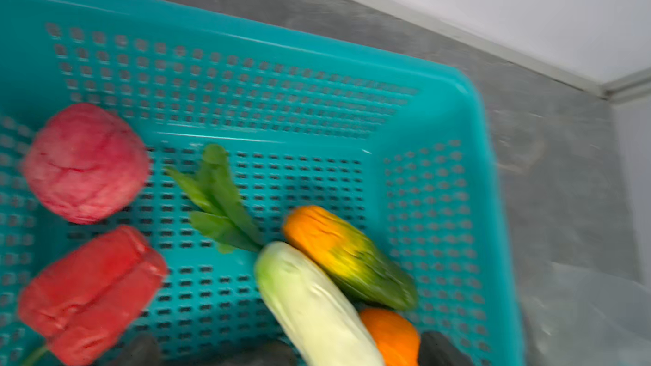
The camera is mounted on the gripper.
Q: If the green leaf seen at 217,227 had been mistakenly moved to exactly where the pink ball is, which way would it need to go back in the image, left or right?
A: Right
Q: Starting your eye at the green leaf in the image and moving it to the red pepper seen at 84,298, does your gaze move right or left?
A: Left
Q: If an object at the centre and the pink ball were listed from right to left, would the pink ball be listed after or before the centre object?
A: After
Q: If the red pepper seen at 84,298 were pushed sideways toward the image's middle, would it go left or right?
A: Right
